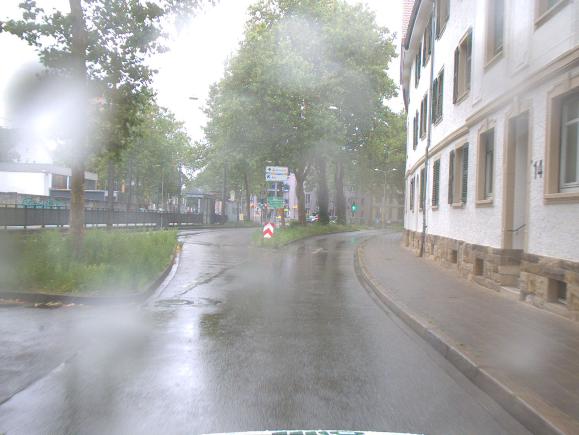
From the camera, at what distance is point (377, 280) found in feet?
46.5

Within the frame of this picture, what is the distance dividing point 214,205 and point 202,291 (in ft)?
60.7

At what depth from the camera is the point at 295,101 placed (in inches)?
1644

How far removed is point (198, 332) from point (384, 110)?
5486 cm

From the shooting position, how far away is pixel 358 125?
52681mm

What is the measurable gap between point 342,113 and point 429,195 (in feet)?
68.8

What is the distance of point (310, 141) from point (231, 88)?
649cm

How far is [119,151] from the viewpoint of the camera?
48.5 feet

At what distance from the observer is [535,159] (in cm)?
1044

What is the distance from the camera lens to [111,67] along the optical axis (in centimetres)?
1484

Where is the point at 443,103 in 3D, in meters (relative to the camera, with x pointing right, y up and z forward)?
(5.22, 3.70, 19.88)

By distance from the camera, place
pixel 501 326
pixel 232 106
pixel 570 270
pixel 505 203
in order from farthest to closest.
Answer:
pixel 232 106, pixel 505 203, pixel 570 270, pixel 501 326

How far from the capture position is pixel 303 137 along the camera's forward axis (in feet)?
130

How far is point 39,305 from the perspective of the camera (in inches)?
370

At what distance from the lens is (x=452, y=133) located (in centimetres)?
1783

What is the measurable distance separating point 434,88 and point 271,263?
1245cm

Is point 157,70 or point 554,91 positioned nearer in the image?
point 554,91

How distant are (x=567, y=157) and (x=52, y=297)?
28.6ft

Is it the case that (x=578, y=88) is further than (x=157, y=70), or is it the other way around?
(x=157, y=70)

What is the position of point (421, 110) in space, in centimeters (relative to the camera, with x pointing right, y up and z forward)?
(608, 470, 2689)

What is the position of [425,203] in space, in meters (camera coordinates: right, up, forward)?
(5.25, 0.52, 22.62)

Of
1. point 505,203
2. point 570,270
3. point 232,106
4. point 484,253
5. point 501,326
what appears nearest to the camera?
point 501,326

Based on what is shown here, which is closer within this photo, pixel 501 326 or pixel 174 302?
pixel 501 326
